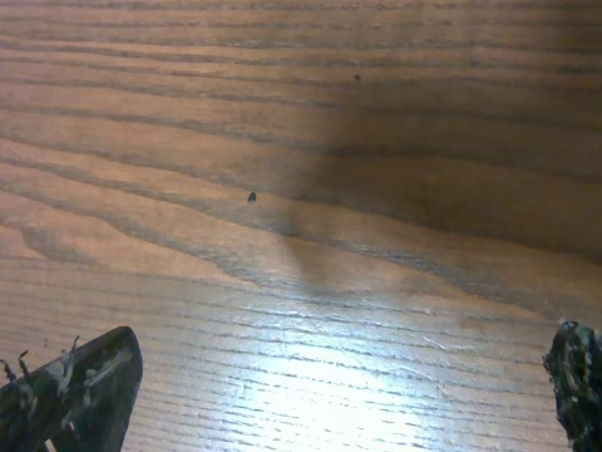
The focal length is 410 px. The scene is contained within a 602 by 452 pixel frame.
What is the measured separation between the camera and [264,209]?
0.158m

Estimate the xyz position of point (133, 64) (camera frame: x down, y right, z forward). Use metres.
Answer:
(-0.066, -0.068, 0.173)

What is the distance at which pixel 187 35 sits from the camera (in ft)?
0.544

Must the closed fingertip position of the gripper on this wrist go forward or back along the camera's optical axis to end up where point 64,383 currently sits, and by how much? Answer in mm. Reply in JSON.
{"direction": "back", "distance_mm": 17}

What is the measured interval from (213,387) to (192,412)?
0.015 m

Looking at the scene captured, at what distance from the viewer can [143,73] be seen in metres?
0.172

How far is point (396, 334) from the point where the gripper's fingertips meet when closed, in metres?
0.057

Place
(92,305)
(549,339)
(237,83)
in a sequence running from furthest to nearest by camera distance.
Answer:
(92,305), (237,83), (549,339)

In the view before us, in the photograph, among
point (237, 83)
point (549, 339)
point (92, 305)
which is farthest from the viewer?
point (92, 305)

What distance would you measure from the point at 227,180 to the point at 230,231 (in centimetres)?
2.0

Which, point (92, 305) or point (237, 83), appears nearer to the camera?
point (237, 83)

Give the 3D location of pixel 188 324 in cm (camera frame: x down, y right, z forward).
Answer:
(3.9, -4.5, 16.8)

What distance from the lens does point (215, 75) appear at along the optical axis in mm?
163

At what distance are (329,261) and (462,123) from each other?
0.224 ft

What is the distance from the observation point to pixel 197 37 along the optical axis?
0.165m

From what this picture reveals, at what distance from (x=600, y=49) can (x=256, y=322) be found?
0.503ft

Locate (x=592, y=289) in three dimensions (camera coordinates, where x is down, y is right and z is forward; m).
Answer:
(0.021, 0.096, 0.126)

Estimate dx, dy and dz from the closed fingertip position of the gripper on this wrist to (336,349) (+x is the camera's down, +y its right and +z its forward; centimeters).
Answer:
(1.1, 0.5, 5.6)

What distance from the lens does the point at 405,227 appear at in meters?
0.143

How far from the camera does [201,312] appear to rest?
0.166 meters

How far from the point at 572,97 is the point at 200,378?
171mm

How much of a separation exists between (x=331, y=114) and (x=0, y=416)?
12.3cm

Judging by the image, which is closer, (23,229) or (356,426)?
(356,426)

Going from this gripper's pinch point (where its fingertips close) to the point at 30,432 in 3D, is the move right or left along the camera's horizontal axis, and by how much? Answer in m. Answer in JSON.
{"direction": "left", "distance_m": 0.052}

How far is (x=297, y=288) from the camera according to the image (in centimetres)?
15.5

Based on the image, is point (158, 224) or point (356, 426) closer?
point (356, 426)

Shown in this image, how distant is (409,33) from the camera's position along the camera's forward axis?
14.1 centimetres
